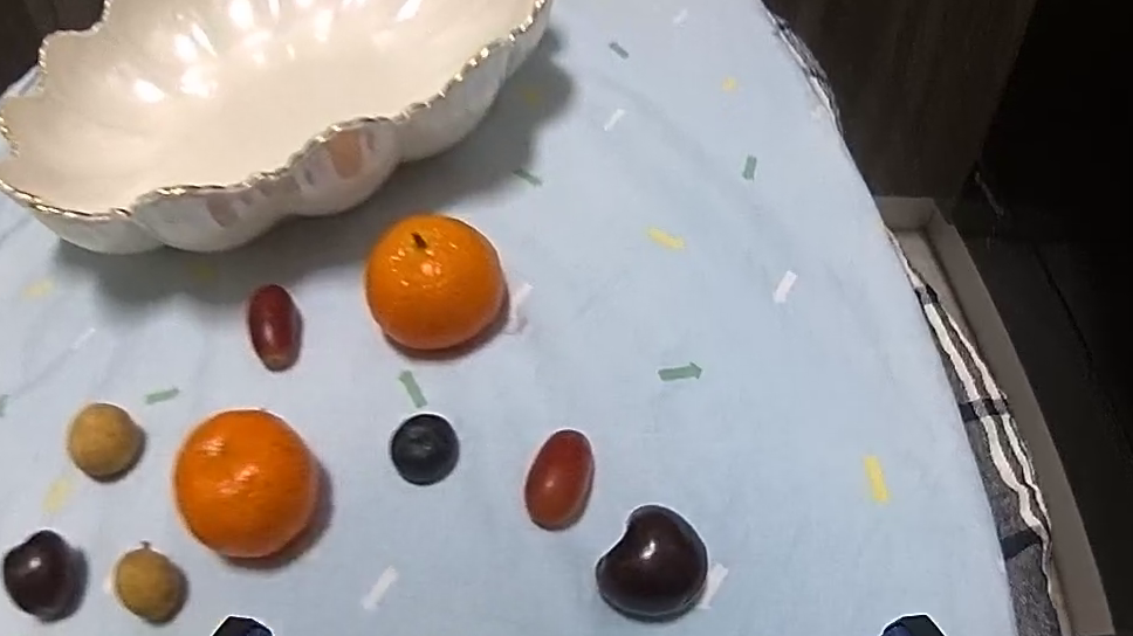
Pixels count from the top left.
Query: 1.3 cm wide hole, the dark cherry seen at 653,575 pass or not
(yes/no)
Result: No
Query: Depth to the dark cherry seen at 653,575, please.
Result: 18.4 cm
